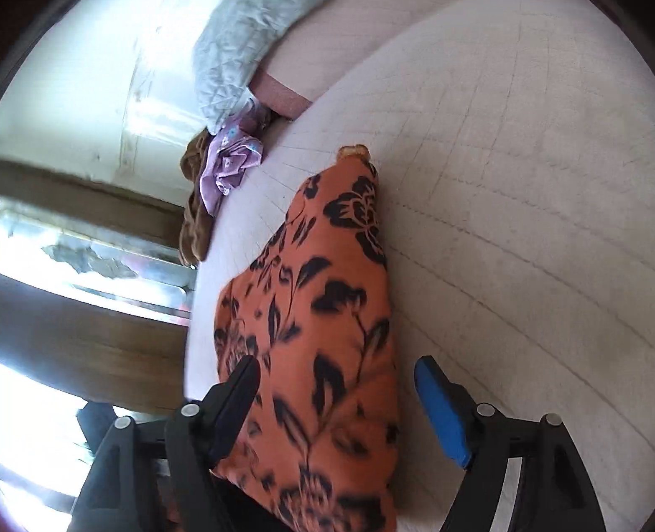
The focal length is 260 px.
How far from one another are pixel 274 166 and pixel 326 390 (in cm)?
45.5

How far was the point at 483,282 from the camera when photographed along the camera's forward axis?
5.22 inches

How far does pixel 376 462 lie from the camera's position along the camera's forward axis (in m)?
0.103

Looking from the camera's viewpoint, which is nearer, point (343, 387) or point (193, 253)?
point (343, 387)

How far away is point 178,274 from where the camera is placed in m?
1.138

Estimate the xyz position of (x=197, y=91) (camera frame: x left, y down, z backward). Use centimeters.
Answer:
(30.5, -41.7, -45.9)

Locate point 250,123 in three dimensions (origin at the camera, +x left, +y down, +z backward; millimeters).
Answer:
(181, -338, -529)

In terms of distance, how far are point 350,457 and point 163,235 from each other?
1338 millimetres

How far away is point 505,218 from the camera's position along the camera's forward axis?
13.3cm

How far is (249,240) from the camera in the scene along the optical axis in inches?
17.27

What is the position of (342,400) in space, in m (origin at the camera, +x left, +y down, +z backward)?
(-0.008, 0.067, -0.119)

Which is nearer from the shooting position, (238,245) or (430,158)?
(430,158)

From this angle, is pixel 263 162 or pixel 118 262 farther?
pixel 118 262

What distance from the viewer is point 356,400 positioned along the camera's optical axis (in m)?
0.118

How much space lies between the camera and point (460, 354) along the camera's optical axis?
13.0 centimetres

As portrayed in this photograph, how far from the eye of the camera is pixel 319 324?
138 mm

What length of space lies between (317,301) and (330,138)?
0.293 metres

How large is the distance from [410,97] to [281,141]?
13.24 inches

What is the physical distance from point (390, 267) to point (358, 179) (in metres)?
0.070

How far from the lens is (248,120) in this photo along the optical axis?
524mm

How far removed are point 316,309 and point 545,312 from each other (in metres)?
0.127

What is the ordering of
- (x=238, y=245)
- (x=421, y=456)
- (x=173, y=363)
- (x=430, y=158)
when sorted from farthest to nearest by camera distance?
(x=173, y=363) > (x=238, y=245) > (x=430, y=158) > (x=421, y=456)

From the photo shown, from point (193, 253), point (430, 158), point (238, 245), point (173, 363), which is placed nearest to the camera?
point (430, 158)
